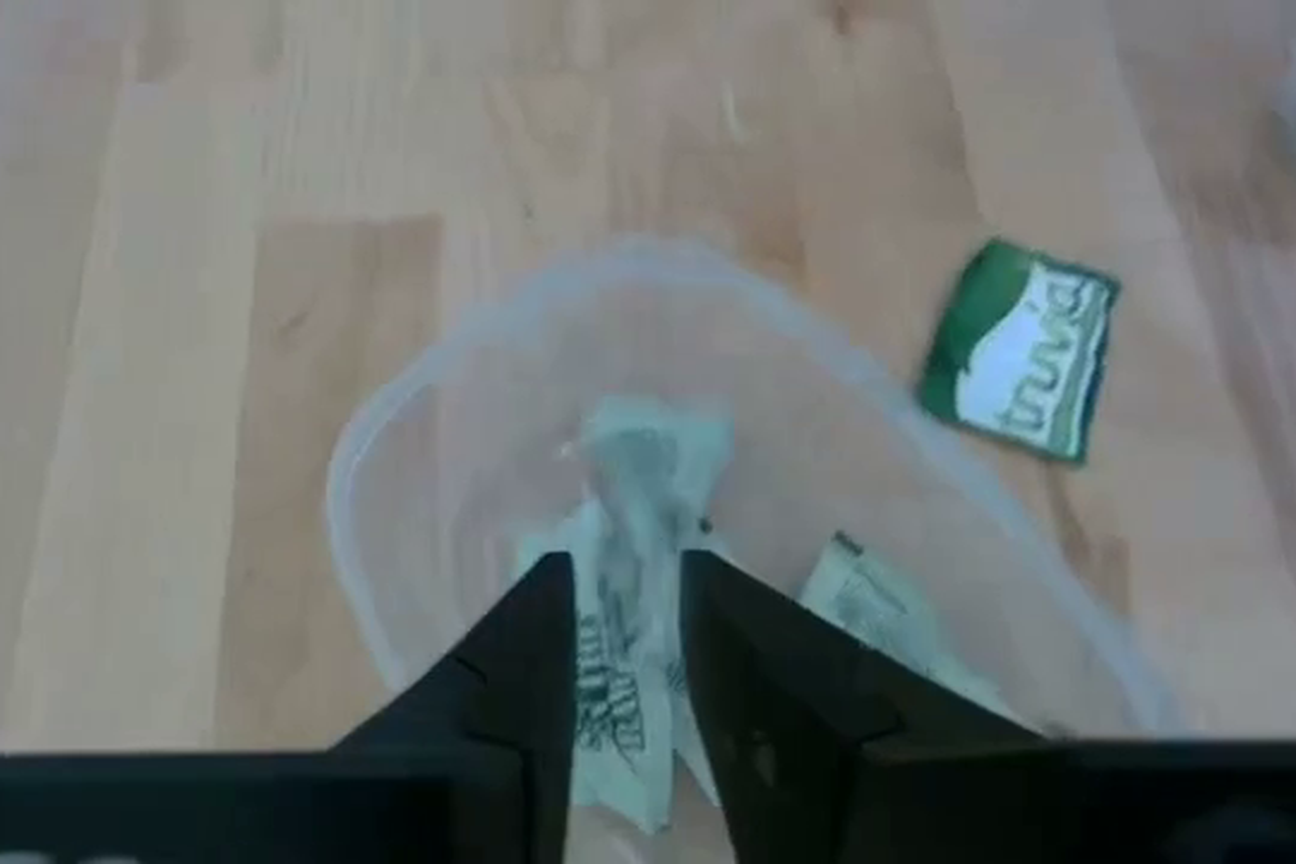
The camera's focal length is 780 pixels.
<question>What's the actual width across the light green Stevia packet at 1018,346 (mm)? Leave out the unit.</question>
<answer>38</answer>
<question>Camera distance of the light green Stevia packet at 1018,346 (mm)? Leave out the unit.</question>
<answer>181</answer>
